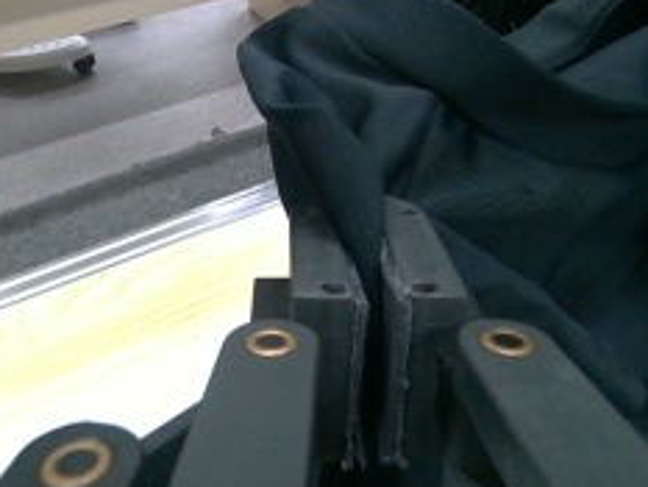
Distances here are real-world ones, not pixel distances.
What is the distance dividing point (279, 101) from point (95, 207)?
1.316 m

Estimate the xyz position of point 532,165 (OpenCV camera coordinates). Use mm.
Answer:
(52, -20, 152)

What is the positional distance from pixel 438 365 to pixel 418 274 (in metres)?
0.012

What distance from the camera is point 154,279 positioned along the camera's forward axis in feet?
1.351

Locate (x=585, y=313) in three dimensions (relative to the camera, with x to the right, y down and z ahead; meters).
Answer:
(0.074, 0.020, 0.177)

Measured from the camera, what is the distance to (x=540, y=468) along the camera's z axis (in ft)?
0.175

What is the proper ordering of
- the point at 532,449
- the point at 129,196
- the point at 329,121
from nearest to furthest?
the point at 532,449, the point at 329,121, the point at 129,196

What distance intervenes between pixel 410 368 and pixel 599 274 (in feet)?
0.371

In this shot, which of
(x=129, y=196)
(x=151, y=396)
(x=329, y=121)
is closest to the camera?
(x=329, y=121)

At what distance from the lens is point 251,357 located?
0.069m

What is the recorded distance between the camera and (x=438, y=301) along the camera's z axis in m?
0.079

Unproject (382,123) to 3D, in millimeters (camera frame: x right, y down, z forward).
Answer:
(13, -26, 131)

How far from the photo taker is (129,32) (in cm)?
186.2

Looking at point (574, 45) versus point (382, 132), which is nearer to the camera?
point (382, 132)

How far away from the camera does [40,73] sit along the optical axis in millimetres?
1680

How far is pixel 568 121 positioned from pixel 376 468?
100 mm

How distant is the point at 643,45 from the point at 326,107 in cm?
11.1

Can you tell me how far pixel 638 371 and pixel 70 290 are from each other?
0.346m

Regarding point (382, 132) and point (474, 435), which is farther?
point (382, 132)

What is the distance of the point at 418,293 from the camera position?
80mm

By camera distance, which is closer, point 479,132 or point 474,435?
point 474,435

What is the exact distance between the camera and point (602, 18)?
0.581 ft

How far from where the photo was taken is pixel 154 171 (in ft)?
4.616
